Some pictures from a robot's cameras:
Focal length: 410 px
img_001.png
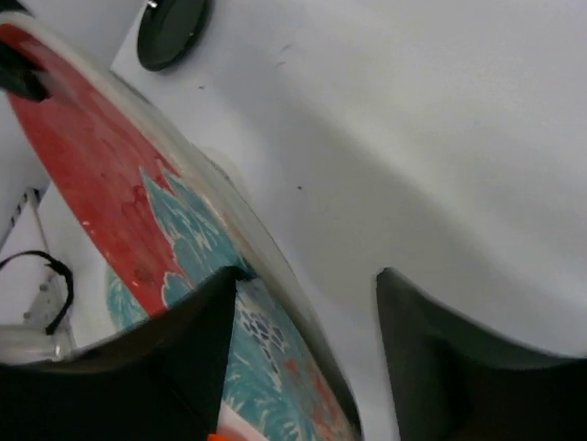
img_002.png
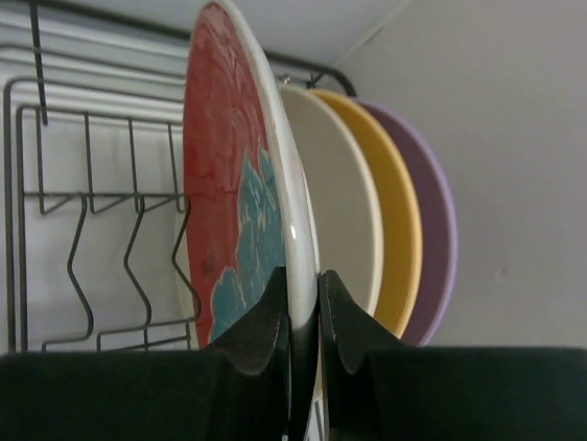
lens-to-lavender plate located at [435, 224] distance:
21.9 cm
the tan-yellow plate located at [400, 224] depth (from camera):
20.5 cm
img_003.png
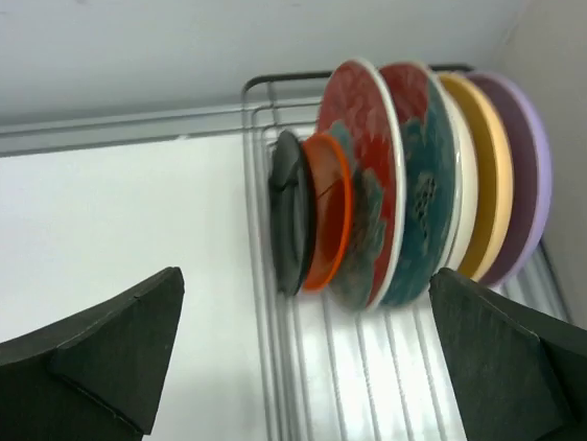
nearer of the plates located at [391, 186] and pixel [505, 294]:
The plates located at [391, 186]
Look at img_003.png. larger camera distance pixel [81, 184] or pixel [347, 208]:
Pixel [81, 184]
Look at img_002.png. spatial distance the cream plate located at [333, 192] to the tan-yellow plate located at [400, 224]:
3.7 cm
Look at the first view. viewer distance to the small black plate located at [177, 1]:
55.2 cm
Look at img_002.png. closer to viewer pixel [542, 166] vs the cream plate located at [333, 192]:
The cream plate located at [333, 192]
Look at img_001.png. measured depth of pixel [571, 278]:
22.5 cm
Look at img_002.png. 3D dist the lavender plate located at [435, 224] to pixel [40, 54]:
29.5 cm
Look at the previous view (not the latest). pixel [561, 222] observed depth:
29.9 cm
